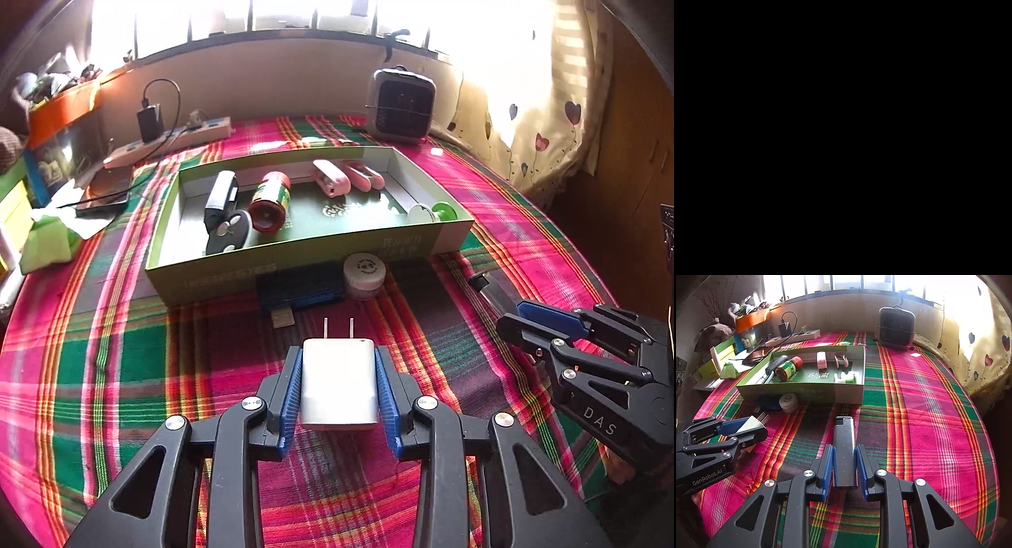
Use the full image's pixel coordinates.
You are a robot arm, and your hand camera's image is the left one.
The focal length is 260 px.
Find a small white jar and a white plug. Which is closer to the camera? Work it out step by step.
Small white jar: at (364, 274), depth ≈ 15.8 cm
White plug: at (339, 383), depth ≈ 10.0 cm
Compare the depths: 10.0 < 15.8
Closer: white plug
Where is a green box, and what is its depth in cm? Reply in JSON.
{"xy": [303, 253], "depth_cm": 15.5}
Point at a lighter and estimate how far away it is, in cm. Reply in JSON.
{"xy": [489, 289], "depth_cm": 16.0}
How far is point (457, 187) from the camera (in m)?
0.306
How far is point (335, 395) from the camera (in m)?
0.097
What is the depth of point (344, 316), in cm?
16.0
